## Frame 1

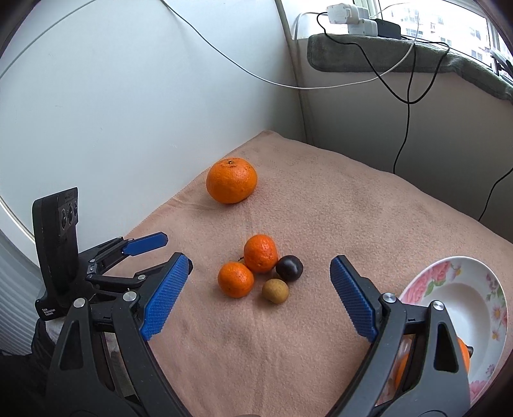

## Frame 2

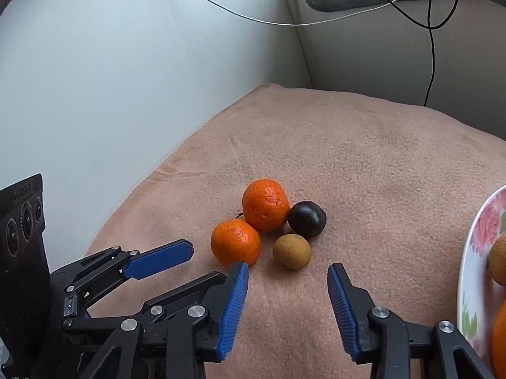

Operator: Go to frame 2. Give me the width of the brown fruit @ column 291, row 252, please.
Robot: 26 millimetres.
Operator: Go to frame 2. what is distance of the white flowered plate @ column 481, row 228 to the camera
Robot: 101 millimetres.
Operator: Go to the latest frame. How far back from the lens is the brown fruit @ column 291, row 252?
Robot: 146 millimetres.
